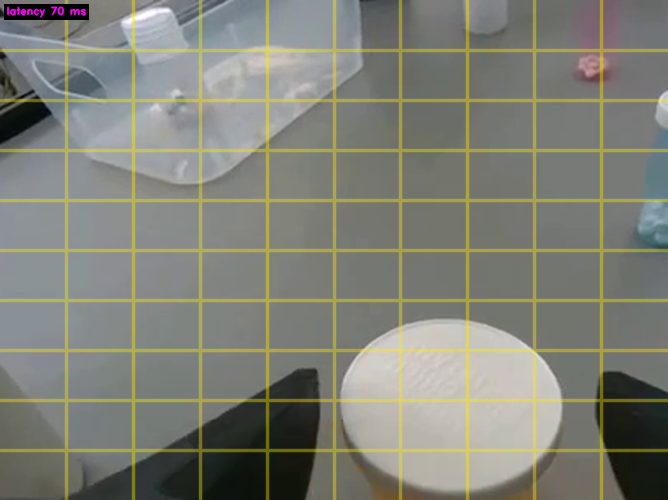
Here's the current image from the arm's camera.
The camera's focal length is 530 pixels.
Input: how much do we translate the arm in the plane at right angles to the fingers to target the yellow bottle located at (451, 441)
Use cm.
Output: left 0.3 / down 0.0
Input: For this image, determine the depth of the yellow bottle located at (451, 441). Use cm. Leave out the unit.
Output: 9.4
